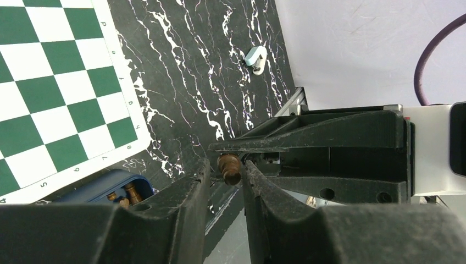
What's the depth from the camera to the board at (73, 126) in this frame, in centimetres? 29.6 centimetres or so.
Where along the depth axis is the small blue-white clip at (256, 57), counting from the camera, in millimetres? Its depth is about 555 millimetres.
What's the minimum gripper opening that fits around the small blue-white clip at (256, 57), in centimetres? Maybe 5.0 centimetres.
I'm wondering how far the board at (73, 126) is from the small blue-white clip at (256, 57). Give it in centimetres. I get 40.5 centimetres.
